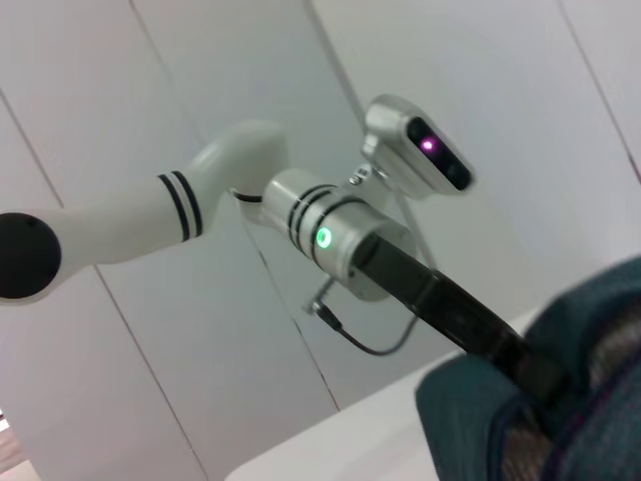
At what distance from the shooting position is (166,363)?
5.060 feet

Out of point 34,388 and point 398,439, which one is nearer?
point 398,439

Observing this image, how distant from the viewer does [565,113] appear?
0.73 metres

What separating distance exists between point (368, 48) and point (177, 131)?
0.55 metres

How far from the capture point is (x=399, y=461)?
576 mm

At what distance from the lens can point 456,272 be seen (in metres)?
1.35

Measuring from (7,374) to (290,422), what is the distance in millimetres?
711

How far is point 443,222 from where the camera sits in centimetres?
130.8

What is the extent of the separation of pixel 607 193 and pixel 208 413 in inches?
45.37

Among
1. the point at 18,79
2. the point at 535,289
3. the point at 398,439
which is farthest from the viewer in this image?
the point at 18,79

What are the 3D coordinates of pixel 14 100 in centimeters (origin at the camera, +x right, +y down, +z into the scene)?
(-75.9, -34.4, 148.6)

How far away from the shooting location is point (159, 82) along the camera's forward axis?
1.51 meters

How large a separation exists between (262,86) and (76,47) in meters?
0.46

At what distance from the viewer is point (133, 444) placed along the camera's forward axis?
1.54 meters

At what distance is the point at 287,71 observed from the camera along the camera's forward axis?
1.53 meters

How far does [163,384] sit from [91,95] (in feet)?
2.42

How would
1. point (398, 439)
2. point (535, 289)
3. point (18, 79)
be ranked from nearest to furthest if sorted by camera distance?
point (398, 439), point (535, 289), point (18, 79)

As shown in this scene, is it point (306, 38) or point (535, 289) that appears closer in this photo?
point (535, 289)

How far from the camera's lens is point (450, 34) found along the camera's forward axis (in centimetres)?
89.4

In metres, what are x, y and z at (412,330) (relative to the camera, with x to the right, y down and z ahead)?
(0.221, 0.229, 1.578)

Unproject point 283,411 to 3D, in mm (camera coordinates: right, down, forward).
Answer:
(-112, 437, 1572)

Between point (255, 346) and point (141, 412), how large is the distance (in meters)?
0.33

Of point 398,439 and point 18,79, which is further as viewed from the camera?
point 18,79
